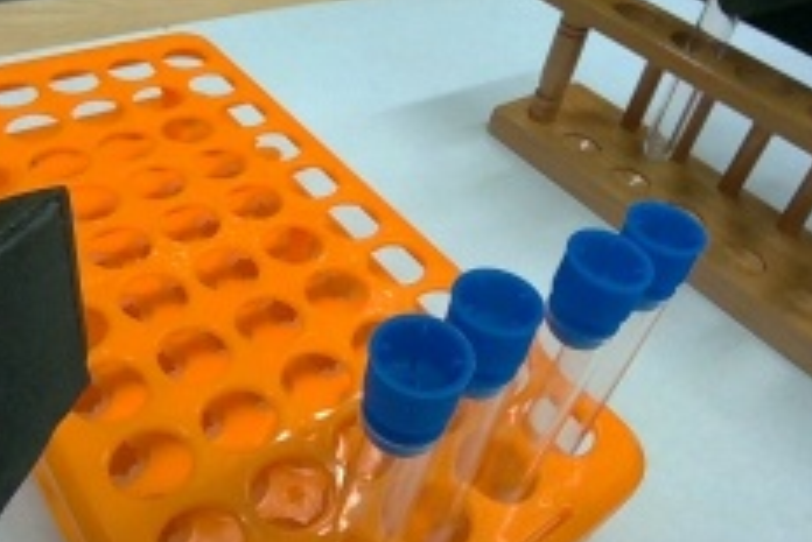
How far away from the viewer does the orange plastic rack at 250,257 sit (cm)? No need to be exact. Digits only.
22
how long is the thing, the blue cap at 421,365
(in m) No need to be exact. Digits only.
0.02
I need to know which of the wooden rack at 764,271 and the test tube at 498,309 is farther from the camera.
wooden rack
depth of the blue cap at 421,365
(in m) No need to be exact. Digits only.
0.12
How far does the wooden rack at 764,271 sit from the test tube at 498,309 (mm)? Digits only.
231
